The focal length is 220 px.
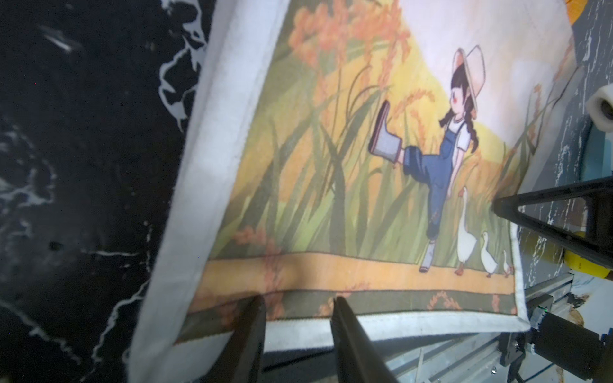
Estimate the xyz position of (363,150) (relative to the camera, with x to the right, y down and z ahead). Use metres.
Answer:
(0.029, -0.020, 0.111)

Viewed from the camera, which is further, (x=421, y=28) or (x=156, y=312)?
(x=421, y=28)

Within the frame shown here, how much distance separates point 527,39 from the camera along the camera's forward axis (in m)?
0.164

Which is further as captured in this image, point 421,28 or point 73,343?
point 421,28

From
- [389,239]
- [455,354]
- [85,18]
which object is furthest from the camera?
[455,354]

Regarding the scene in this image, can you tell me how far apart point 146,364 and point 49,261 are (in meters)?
0.048

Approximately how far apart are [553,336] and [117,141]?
54.1 centimetres

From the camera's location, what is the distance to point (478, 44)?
136mm

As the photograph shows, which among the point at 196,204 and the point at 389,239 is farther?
the point at 389,239

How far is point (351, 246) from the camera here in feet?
0.408

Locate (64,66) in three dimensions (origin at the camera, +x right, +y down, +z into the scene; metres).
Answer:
(-0.072, -0.035, 0.061)

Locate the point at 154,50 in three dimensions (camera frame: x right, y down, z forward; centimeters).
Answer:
(-5.2, -4.5, 7.1)

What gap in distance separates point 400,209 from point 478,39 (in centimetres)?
10.9

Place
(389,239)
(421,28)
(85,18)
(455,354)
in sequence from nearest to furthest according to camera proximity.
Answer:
(85,18)
(421,28)
(389,239)
(455,354)

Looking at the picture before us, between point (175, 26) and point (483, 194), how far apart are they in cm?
23.7

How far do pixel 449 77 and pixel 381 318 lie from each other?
147 millimetres

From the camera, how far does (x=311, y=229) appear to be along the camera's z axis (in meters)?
0.109

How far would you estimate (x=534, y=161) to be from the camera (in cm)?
23.6

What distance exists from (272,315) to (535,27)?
0.263 m

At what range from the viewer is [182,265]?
0.273ft

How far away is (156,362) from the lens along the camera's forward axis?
0.082m

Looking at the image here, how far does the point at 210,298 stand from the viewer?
0.090 meters

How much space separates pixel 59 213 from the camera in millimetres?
65
